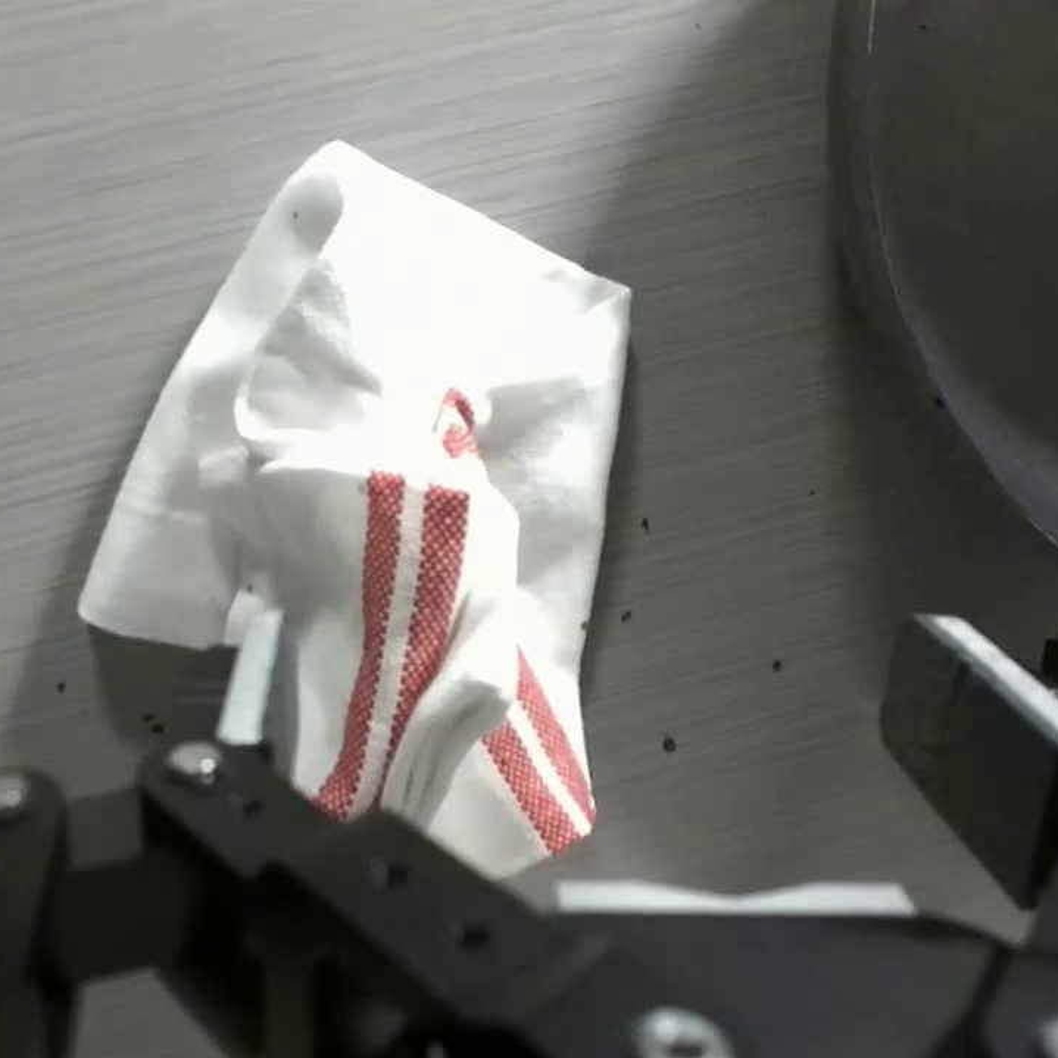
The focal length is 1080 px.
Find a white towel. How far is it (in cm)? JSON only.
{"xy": [367, 476], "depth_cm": 23.1}
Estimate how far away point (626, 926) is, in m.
0.09
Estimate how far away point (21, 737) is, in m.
0.31
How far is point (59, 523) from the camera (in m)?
0.30
